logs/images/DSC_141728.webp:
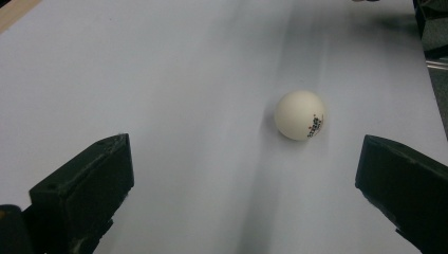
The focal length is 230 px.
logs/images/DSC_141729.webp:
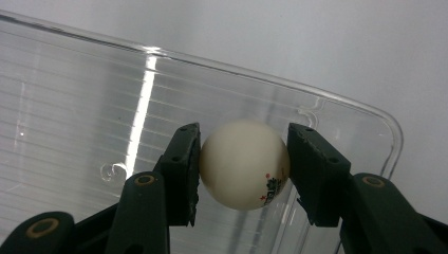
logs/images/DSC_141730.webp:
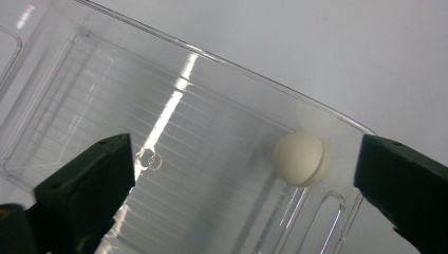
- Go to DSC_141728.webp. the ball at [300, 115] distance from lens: 16.9 cm.
